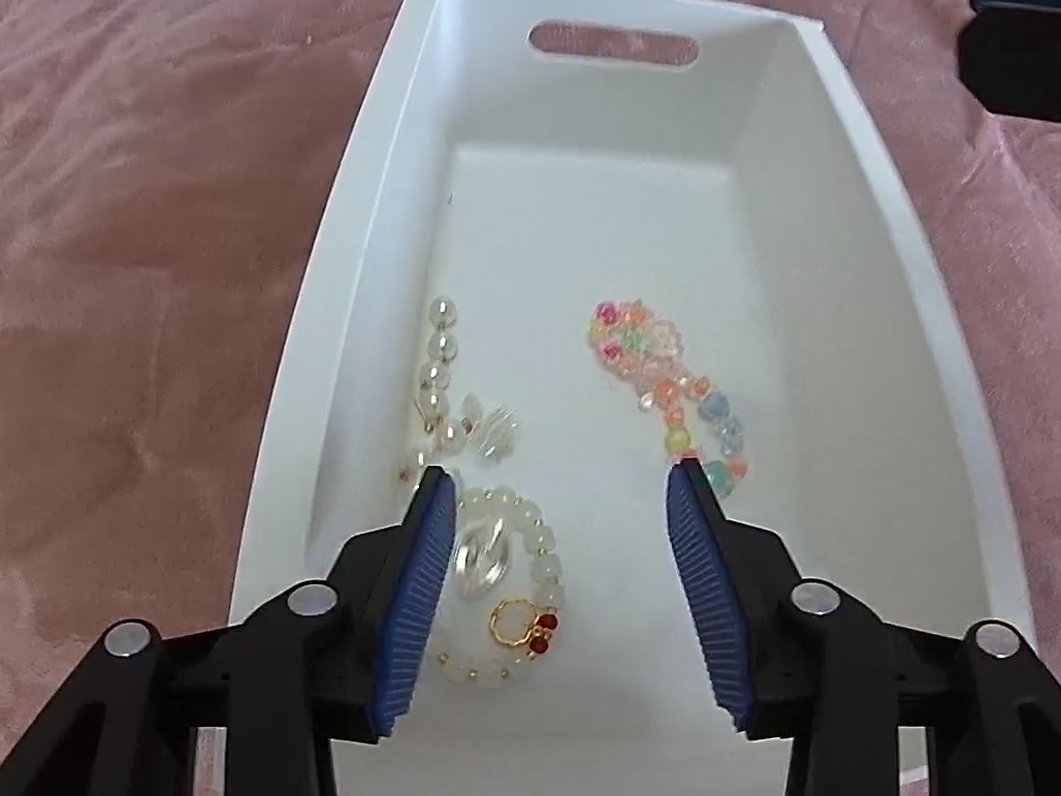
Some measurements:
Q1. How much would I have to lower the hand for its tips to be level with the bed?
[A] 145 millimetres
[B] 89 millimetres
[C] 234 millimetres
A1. B

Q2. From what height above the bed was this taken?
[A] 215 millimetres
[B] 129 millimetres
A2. A

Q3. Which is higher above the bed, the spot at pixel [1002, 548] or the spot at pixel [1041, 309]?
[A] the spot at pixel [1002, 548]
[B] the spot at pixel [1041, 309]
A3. A

